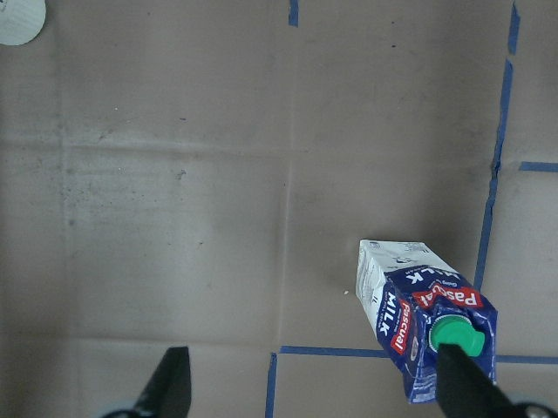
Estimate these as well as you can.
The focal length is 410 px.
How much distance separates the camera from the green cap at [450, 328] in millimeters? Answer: 283
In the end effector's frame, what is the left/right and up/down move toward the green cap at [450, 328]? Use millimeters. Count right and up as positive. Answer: (106, -38)
